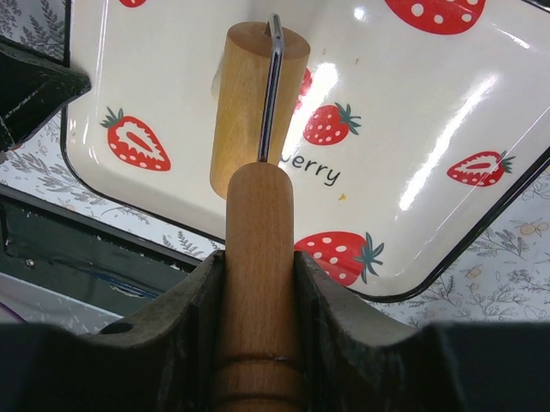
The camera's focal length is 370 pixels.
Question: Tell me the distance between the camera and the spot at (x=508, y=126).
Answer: Estimated at 0.273 m.

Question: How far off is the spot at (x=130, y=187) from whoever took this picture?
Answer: Roughly 0.350 m from the viewpoint.

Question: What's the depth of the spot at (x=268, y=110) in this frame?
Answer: The spot at (x=268, y=110) sits about 0.161 m away.

